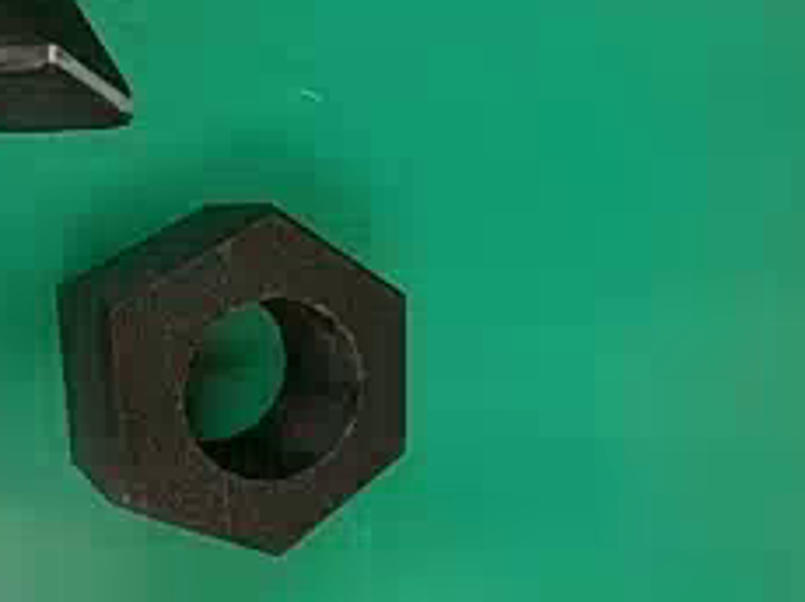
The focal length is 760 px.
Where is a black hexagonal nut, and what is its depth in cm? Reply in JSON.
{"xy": [131, 400], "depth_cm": 18.2}
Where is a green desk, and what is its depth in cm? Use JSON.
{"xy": [596, 425], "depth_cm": 37.0}
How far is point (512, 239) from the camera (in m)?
0.32
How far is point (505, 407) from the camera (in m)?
0.33
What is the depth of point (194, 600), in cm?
25.3
